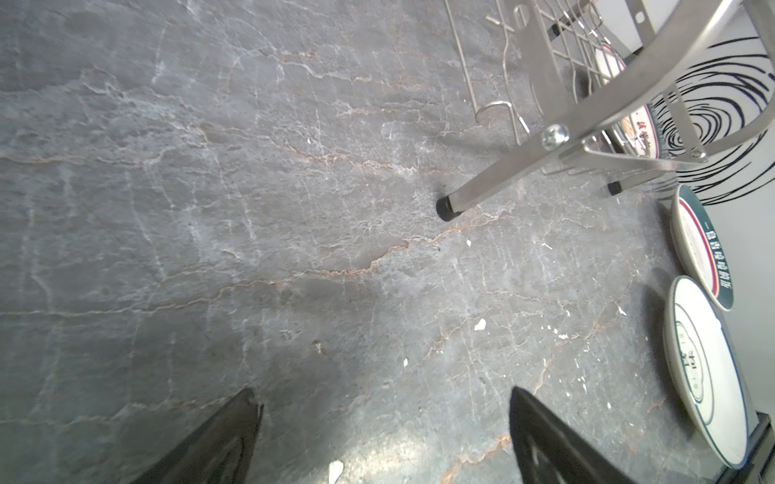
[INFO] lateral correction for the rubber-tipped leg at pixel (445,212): Right
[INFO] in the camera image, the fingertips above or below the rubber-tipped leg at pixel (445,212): Below
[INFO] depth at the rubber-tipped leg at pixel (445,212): 190 mm
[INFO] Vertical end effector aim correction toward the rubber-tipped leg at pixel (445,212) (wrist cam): Up
